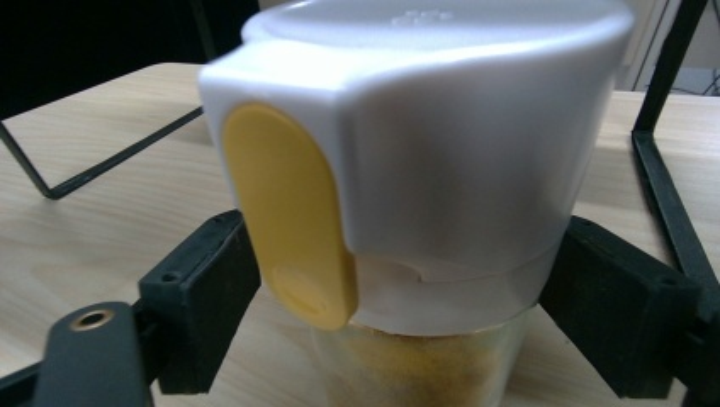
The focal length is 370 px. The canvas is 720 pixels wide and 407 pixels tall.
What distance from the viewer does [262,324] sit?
207mm

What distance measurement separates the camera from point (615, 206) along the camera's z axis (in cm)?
27.6

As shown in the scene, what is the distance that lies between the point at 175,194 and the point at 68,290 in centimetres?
11.0

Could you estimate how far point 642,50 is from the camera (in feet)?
3.767

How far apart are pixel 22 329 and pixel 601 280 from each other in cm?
29.0

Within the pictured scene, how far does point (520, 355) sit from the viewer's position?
0.183 meters

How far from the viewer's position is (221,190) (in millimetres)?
323

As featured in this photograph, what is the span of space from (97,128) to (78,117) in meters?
0.055

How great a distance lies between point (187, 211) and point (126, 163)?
0.419 ft

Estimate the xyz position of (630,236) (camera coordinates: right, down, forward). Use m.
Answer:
(0.184, 0.023, 0.250)

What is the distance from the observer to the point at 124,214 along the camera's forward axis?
0.990 feet

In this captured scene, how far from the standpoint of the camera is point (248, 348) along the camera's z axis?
19.7 cm

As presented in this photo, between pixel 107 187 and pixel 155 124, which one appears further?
pixel 155 124

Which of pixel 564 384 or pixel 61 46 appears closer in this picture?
pixel 564 384

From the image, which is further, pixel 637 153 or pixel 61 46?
pixel 61 46

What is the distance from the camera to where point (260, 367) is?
18.7 cm

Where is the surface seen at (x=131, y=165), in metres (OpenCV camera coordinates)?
(-0.229, -0.038, 0.367)
